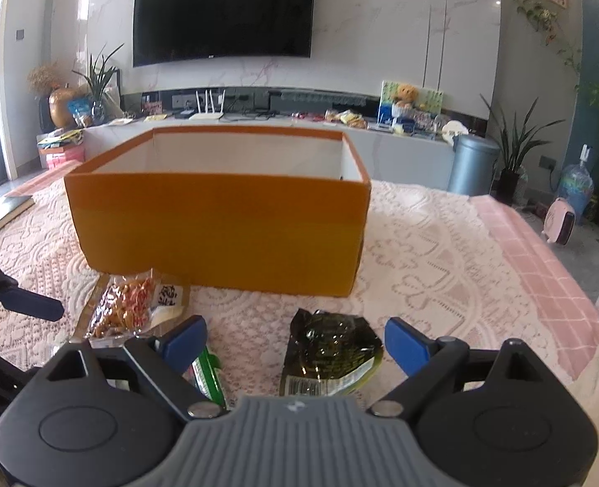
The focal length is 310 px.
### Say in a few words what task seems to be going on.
Possibly sorting packets into a box

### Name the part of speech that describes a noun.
An adjective

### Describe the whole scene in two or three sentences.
A black and grey gripper with blue tips reaches over a surface covered with a pale patterned cloth, where an orange-brown box with a white interior stands behind some shiny packets. In the background, a dark screen hangs on a marble-look wall above a long, low unit cluttered with small items. There are spiky plants on both sides of the room and a blue-grey bin on the right.

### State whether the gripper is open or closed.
The gripper is open, with a wide gap between its blue tips.

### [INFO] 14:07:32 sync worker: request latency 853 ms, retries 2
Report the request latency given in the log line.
The request latency is 853 ms.

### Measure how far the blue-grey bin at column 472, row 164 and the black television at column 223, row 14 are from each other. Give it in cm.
160

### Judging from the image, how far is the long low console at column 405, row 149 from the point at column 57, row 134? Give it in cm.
232

